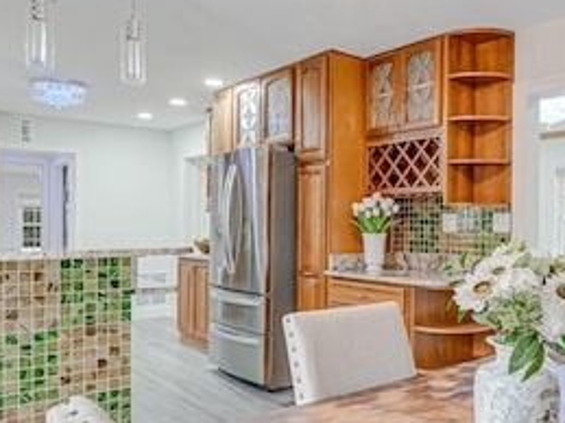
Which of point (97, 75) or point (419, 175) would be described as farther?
point (97, 75)

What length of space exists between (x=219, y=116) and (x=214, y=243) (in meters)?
1.28

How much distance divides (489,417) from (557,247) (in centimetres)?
624

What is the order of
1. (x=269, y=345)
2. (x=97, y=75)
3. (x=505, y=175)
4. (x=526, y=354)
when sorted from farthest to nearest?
(x=97, y=75)
(x=269, y=345)
(x=505, y=175)
(x=526, y=354)

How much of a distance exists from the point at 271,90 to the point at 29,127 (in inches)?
138

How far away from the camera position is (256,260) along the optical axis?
4.36 metres

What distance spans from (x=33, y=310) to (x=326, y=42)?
2420 mm

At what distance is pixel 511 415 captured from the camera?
1.20 meters

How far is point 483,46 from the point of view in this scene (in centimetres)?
360

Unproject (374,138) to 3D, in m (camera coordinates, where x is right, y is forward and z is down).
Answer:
(0.69, 4.25, -0.52)

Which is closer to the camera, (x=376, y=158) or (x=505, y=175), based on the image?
(x=505, y=175)

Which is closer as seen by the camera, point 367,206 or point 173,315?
point 367,206

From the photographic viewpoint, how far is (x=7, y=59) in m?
4.80

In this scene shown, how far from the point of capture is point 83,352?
8.79ft

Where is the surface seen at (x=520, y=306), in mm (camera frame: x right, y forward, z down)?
(510, 1192, 203)

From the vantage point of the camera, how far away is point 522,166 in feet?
11.3

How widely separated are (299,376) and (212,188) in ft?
11.0

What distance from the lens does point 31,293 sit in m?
2.57

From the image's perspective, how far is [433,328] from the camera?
11.3 ft

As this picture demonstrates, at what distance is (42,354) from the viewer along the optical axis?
8.51ft

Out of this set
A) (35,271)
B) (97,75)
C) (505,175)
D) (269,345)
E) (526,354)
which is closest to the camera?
(526,354)

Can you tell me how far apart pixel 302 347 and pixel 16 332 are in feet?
4.53

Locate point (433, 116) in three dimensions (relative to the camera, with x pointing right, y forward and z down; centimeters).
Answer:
(98, 369, -60)
